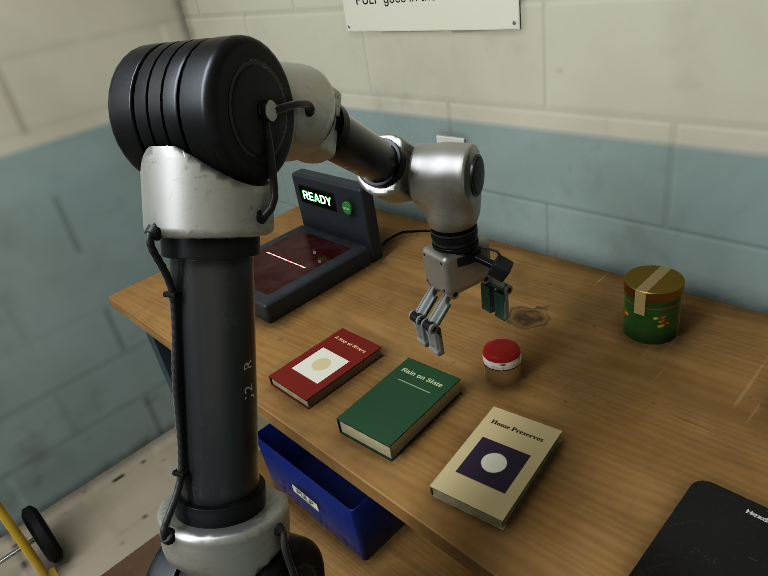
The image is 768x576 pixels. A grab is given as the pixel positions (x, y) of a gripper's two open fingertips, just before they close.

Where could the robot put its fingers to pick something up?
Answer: [[477, 363], [527, 361]]

